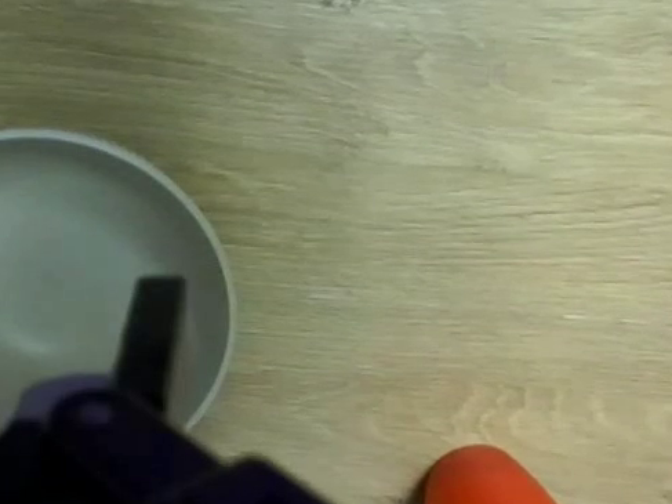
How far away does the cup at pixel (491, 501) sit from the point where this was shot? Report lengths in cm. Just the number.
46.6

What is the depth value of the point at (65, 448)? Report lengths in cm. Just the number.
10.8

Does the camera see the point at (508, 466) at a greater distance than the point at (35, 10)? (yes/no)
yes

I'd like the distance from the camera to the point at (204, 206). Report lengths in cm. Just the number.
44.9

